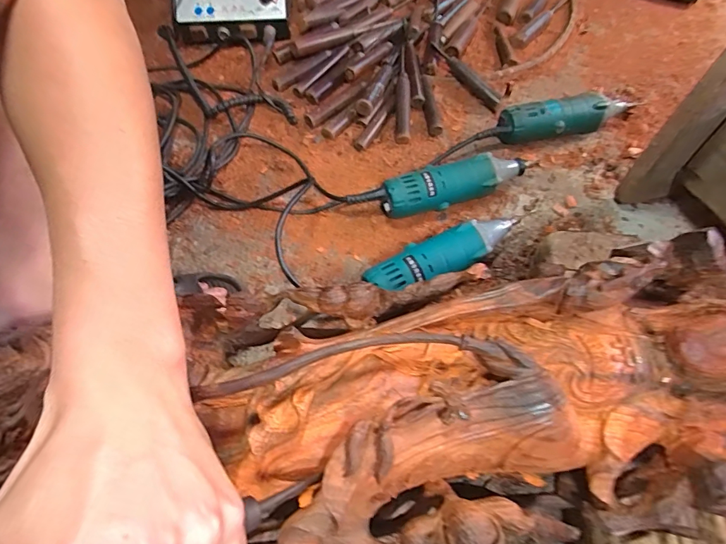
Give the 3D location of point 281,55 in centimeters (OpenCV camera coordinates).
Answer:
(-13.3, -35.3, 68.4)

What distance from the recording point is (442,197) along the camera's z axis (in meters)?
0.520

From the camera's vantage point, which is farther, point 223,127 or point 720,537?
point 223,127

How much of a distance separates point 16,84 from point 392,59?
0.557 m

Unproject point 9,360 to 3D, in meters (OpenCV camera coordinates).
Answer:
(-0.236, 0.059, 0.280)

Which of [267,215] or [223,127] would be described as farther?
[223,127]

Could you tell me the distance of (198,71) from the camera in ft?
2.221

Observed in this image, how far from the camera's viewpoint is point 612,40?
0.760m

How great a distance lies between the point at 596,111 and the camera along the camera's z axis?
592mm

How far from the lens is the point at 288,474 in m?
0.260

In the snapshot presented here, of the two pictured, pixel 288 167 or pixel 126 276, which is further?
pixel 288 167

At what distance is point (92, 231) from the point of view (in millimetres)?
197

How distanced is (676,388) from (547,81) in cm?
57.4

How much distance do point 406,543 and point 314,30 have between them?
70.3 cm

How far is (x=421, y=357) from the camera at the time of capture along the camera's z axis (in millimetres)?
285

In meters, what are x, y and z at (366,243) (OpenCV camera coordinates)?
(0.004, -0.036, 0.529)

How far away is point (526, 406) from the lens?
0.809 ft

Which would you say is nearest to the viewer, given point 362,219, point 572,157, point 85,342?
point 85,342

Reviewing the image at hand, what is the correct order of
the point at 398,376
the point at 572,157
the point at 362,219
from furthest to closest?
the point at 572,157, the point at 362,219, the point at 398,376

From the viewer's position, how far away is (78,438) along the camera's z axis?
0.165 metres

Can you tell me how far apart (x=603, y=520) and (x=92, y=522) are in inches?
11.83

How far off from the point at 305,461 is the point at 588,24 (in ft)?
2.928

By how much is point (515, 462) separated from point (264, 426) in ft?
0.516
